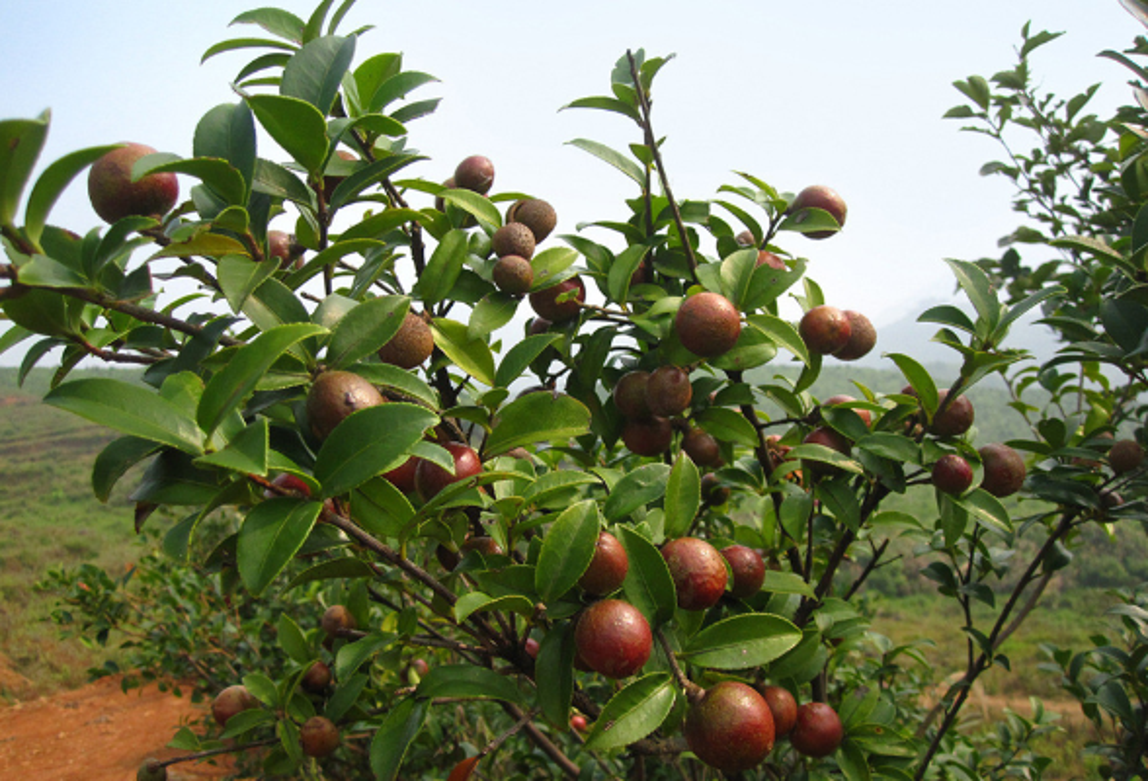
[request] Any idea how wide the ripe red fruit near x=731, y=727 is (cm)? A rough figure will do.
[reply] 4 centimetres.
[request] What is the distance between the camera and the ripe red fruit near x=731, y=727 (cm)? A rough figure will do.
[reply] 35 centimetres.
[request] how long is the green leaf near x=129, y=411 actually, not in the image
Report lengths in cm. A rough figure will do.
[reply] 6 centimetres.
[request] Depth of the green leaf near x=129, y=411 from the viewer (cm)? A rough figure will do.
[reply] 30 centimetres.
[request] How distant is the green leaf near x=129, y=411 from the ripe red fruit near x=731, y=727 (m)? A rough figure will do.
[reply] 0.27 metres.
